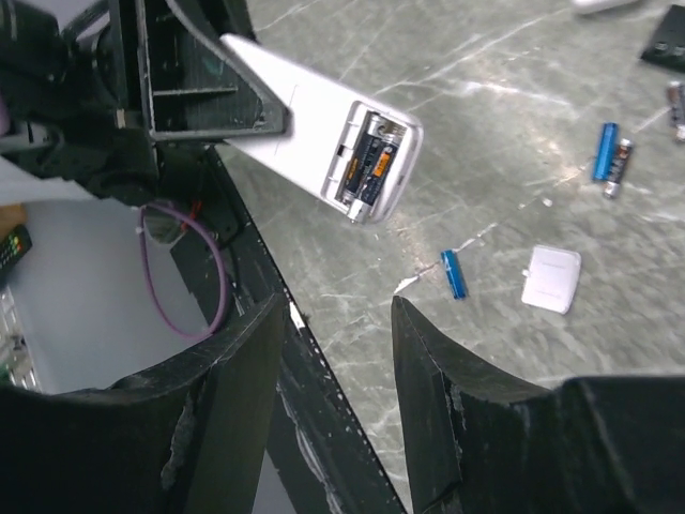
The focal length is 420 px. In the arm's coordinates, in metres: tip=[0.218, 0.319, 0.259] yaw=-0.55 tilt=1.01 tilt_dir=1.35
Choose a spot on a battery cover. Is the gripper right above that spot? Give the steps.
Battery cover: pixel (552, 268)
Spot straight below the gripper: (477, 290)
Offset right in the picture ≈ 0.059 m
Offset up in the picture ≈ 0.019 m
Picture right, in the arm's axes = (cos(yaw), sin(yaw)) = (cos(-0.55), sin(-0.55)) = (0.853, -0.523)
Picture up, in the arm's axes = (-sin(yaw), cos(yaw)) = (0.523, 0.853)
Move = offset right × picture right + offset up × picture up = 0.059 × (0.853, -0.523) + 0.019 × (0.523, 0.853) = (0.060, -0.015) m
Target = tip + move = (0.218, 0.319) + (0.060, -0.015) = (0.278, 0.304) m
Length of the move = √(0.060² + (-0.015)²) = 0.062 m
Lined up (within 0.02 m)? 0.062 ≥ 0.02, so no
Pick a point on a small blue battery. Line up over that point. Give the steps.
Small blue battery: pixel (451, 262)
Spot straight below the gripper: (477, 290)
Offset right in the picture ≈ -0.020 m
Offset up in the picture ≈ 0.024 m
Picture right, in the arm's axes = (cos(yaw), sin(yaw)) = (cos(-0.55), sin(-0.55)) = (0.853, -0.523)
Picture up, in the arm's axes = (-sin(yaw), cos(yaw)) = (0.523, 0.853)
Move = offset right × picture right + offset up × picture up = -0.020 × (0.853, -0.523) + 0.024 × (0.523, 0.853) = (-0.005, 0.031) m
Target = tip + move = (0.218, 0.319) + (-0.005, 0.031) = (0.213, 0.350) m
Length of the move = √((-0.005)² + 0.031²) = 0.031 m
Already lined up (within 0.02 m)? 0.031 ≥ 0.02, so no
